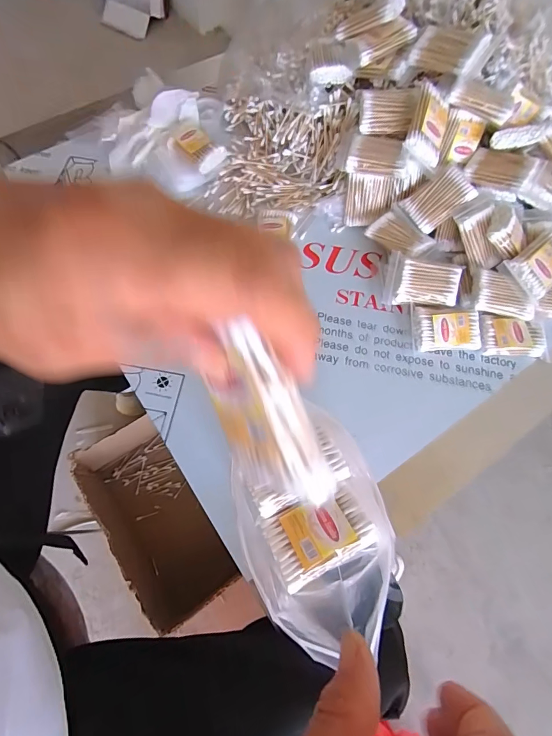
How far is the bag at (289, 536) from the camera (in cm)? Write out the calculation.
Edge pixels: (307, 403), (386, 620)
True span ≈ 16.3 cm
Span in pixels = √((386 - 307)² + (620 - 403)²) = 231 px
Focal length ≈ 390 px
Depth = focal length × true span / span in pixels = 390 × 16.3 / 231 = 27.5 cm
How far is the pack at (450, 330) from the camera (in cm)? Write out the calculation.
Edge pixels: (411, 330), (479, 327)
True span ≈ 8.5 cm
Span in pixels = √((479 - 411)² + (330 - 327)²) = 68 px
Depth = focal length × true span / span in pixels = 390 × 8.5 / 68 = 48.8 cm
